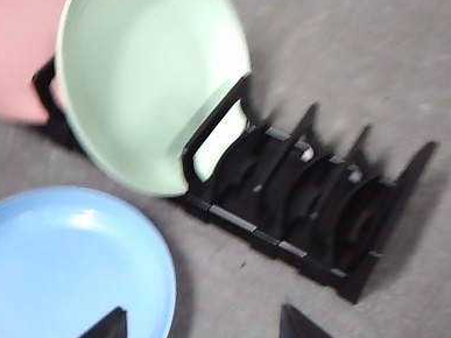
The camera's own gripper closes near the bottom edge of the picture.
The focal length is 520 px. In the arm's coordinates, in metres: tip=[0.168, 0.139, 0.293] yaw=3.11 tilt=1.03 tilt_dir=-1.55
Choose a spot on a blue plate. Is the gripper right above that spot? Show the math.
Blue plate: at (41, 297)
Spot straight below the gripper: below the picture
Offset right in the picture ≈ -0.148 m
Offset up in the picture ≈ 0.140 m
Picture right, in the arm's axes = (cos(yaw), sin(yaw)) = (cos(3.11), sin(3.11)) = (-1.000, 0.032)
Picture up, in the arm's axes = (-sin(yaw), cos(yaw)) = (-0.032, -1.000)
Move = offset right × picture right + offset up × picture up = -0.148 × (-1.000, 0.032) + 0.140 × (-0.032, -1.000) = (0.144, -0.145) m
Target = tip + move = (0.168, 0.139) + (0.144, -0.145) = (0.312, -0.006) m
Distance to move = √(0.144² + (-0.145)²) = 0.204 m
Lined up (within 0.02 m)? 0.204 ≥ 0.02, so no
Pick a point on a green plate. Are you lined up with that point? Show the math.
Green plate: at (150, 60)
Spot straight below the gripper: below the picture
Offset right in the picture ≈ -0.058 m
Offset up in the picture ≈ 0.322 m
Picture right, in the arm's axes = (cos(yaw), sin(yaw)) = (cos(3.11), sin(3.11)) = (-1.000, 0.032)
Picture up, in the arm's axes = (-sin(yaw), cos(yaw)) = (-0.032, -1.000)
Move = offset right × picture right + offset up × picture up = -0.058 × (-1.000, 0.032) + 0.322 × (-0.032, -1.000) = (0.048, -0.324) m
Target = tip + move = (0.168, 0.139) + (0.048, -0.324) = (0.216, -0.185) m
Distance to move = √(0.048² + (-0.324)²) = 0.328 m
Lined up (within 0.02 m)? 0.328 ≥ 0.02, so no
